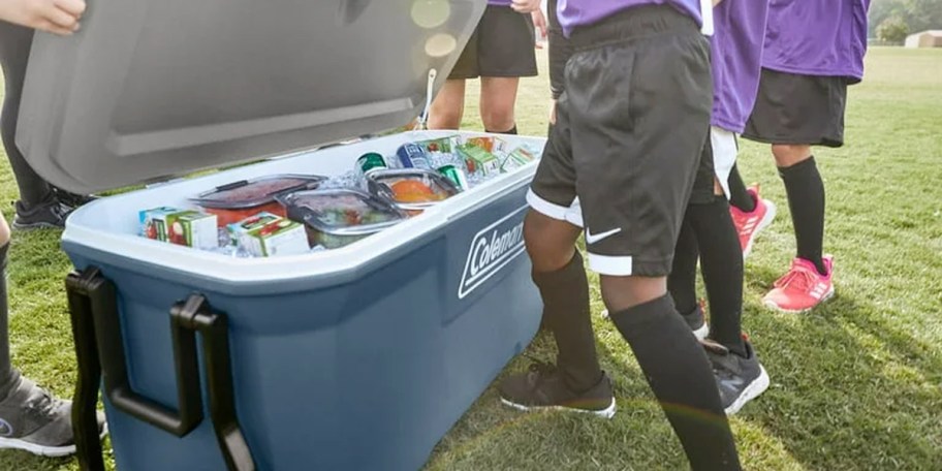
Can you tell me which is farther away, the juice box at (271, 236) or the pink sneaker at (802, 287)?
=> The pink sneaker.
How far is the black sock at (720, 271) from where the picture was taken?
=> About 1.82 m.
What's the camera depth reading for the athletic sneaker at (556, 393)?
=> About 1.80 m.
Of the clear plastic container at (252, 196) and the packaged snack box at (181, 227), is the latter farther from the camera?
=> No.
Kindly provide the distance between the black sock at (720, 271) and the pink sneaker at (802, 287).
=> About 0.55 m.
